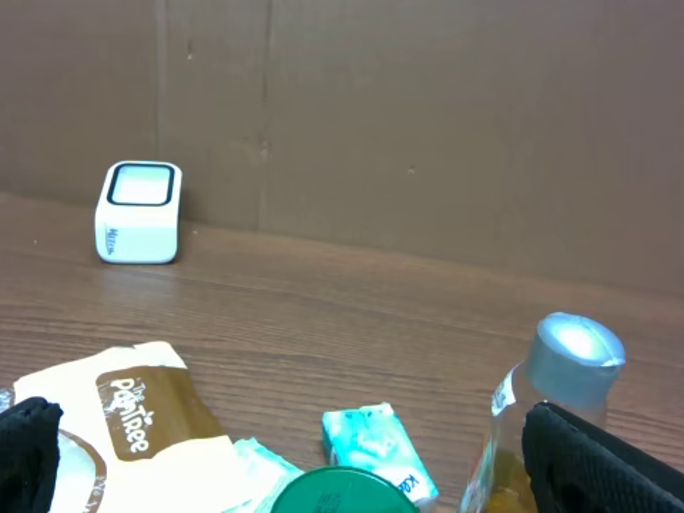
Question: From where this photo was taken, how far away is the teal packet at pixel (368,443) (m)? Answer in a sentence.
Answer: The camera is 0.291 meters from the teal packet at pixel (368,443).

Question: How far does the teal packet at pixel (368,443) sit to either side of the jaws (m)? Tell me briefly.
Answer: About 0.041 meters right.

